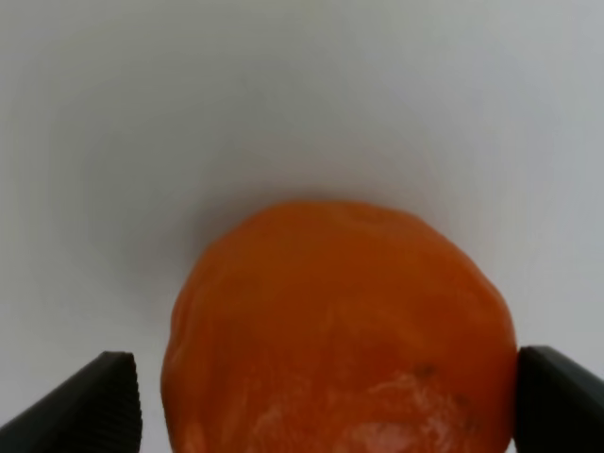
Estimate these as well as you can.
Query: Depth order question: does the surface at 590,303 come after the surface at 210,134 going away from the camera? (yes/no)
Result: yes
Query: Estimate depth: the surface at 545,206. In meters, please. Roughly is fine.
Result: Somewhere near 0.15 metres.
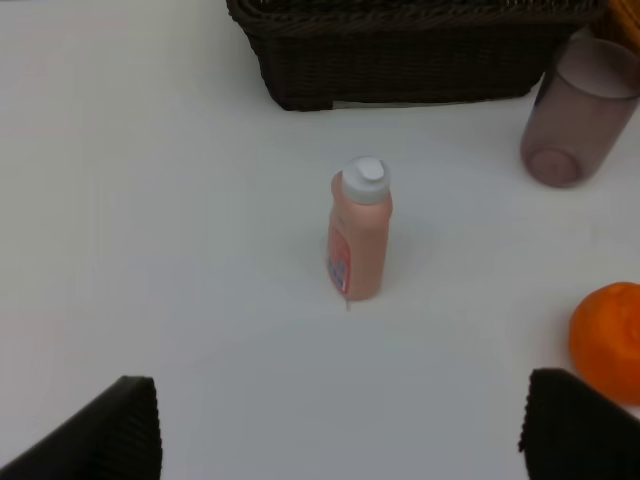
Query: Depth order question: does the cup at 577,125 come after the pink white-capped bottle at 358,230 going away from the camera? (yes/no)
Result: yes
Query: Estimate depth: the surface at 149,448. In meters, please. Roughly is fine.
Result: Somewhere near 0.11 metres.
